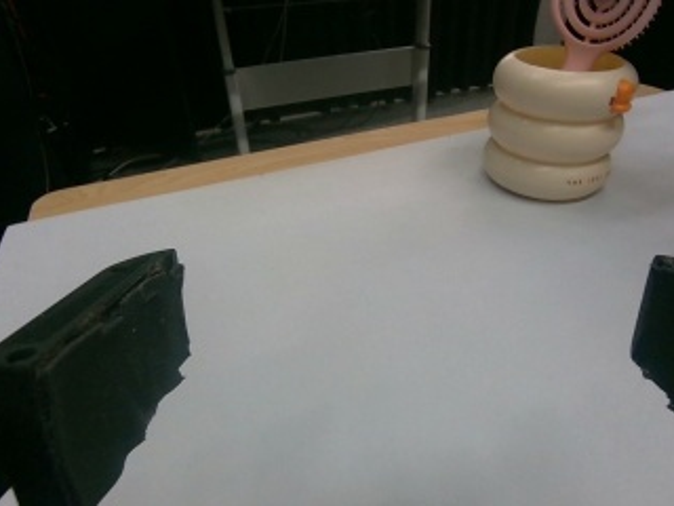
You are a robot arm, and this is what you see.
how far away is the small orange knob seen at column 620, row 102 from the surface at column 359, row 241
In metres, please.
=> 0.202
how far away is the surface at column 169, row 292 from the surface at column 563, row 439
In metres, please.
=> 0.186
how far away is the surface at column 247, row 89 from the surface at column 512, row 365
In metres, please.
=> 1.678
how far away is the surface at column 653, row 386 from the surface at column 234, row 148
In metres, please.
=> 1.902
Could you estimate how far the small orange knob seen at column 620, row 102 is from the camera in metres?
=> 0.298
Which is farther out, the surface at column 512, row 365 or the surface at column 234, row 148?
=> surface at column 234, row 148
